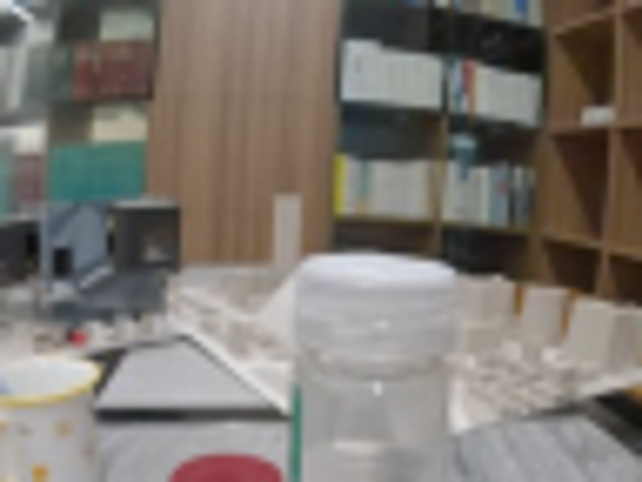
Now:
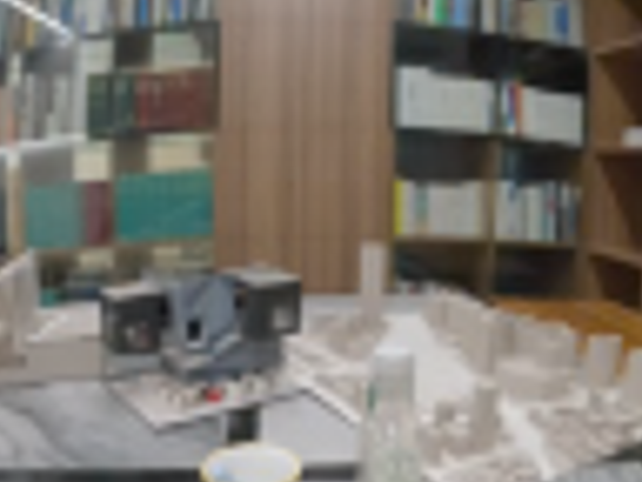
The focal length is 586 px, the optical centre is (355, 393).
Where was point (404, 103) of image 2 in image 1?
[350, 76]
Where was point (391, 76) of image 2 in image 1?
[337, 49]
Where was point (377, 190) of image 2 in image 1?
[317, 166]
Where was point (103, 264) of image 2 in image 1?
hidden
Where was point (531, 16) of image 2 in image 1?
out of view
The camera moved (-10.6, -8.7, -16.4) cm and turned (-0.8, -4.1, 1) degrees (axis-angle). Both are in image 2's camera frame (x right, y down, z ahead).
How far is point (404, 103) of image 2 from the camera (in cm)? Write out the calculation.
In image 1: (350, 76)
Lens distortion: too large to triangulate
Depth ~ 230.8 cm
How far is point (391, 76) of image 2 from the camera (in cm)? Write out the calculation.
In image 1: (337, 49)
Lens distortion: too large to triangulate
Depth ~ 228.7 cm
